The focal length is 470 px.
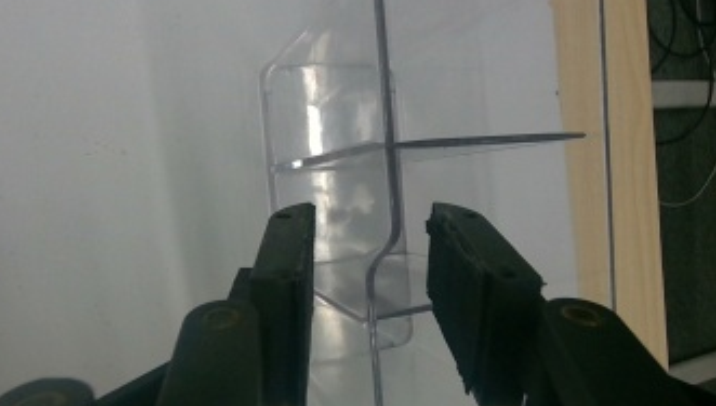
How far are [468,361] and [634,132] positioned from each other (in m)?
0.268

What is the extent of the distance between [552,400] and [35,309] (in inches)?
6.33

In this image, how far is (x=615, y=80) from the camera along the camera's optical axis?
28.6 cm

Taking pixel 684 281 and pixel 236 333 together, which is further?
pixel 684 281

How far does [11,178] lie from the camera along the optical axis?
0.149 m

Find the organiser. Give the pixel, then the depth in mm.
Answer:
(435, 109), 216 mm

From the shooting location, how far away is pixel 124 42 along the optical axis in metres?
0.162

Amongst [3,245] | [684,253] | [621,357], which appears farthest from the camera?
[684,253]

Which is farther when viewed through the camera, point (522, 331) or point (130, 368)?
point (130, 368)

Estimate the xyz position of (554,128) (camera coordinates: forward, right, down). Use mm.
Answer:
(245, 99, -38)

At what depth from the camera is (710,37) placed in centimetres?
127.4

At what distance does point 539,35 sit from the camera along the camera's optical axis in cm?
24.0

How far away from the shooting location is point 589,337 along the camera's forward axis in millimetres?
68

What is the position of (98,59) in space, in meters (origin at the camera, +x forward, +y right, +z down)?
(0.159, -0.090, -0.050)

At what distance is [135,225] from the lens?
164 mm

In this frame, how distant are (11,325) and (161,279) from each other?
0.162 ft

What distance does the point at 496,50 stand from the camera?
229 mm

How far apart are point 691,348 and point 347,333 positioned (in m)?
1.438
